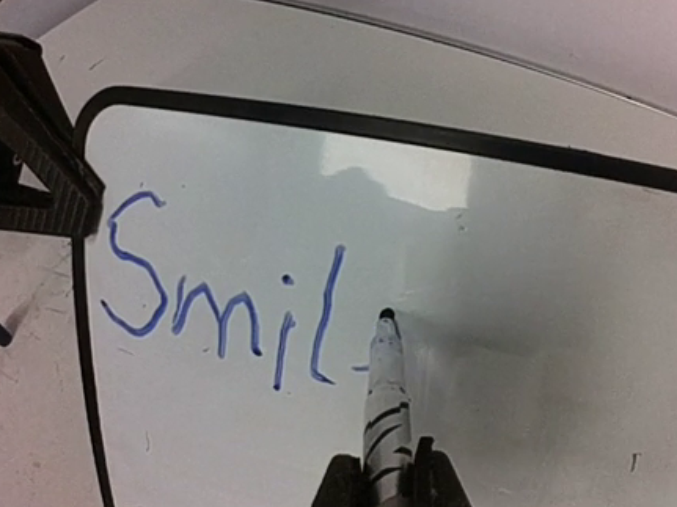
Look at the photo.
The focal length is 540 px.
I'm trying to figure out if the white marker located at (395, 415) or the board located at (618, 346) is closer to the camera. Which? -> white marker
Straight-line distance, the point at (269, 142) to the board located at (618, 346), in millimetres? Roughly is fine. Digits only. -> 110
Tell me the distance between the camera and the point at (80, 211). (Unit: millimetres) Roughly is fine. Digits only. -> 162
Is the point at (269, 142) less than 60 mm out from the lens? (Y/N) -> N
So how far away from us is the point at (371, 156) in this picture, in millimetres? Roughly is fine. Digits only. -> 137
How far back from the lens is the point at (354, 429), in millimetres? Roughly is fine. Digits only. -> 162
